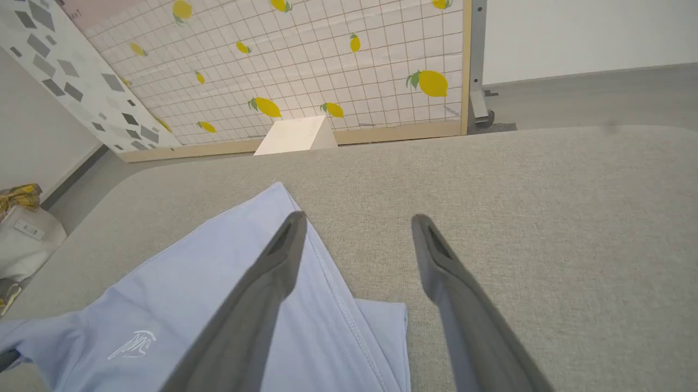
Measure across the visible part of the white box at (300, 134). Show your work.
True span ~ 25.1 cm
Edges: (264, 138), (332, 131)
Apparent span = sqrt((332 - 264)**2 + (138 - 131)**2) = 68 px
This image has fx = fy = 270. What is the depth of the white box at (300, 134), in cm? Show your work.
Distance = focal length * true span / apparent span = 270 * 25.1 / 68 = 99.7 cm
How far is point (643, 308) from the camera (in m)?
0.20
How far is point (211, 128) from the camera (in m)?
1.16
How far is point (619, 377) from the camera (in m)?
0.18
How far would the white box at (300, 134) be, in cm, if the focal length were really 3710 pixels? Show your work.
Distance = focal length * true span / apparent span = 3710 * 25.1 / 68 = 1369.4 cm
